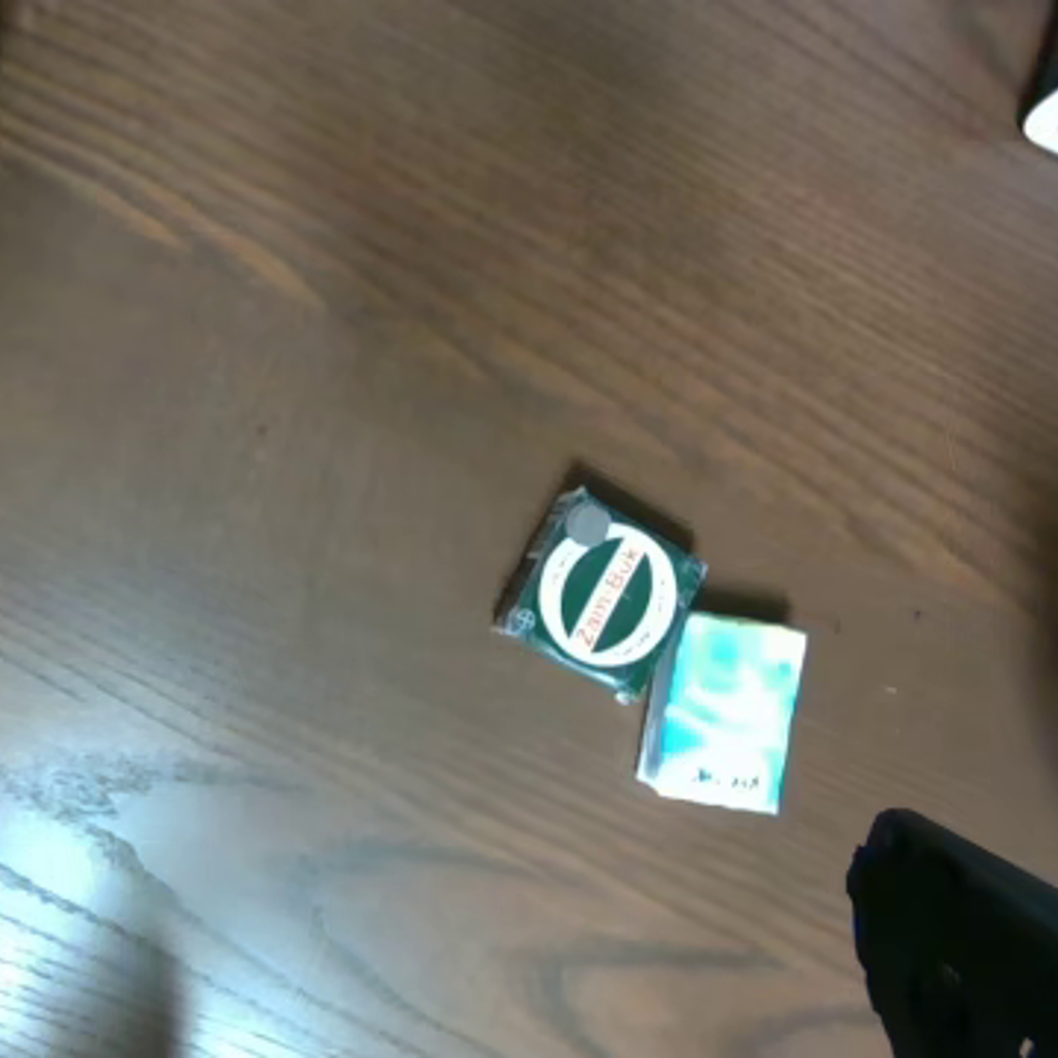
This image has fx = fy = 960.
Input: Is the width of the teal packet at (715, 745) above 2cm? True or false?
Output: True
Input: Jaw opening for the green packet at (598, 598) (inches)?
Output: 2.6in
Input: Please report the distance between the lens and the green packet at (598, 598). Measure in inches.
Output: 14.8in
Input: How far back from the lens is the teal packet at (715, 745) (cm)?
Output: 37.7cm
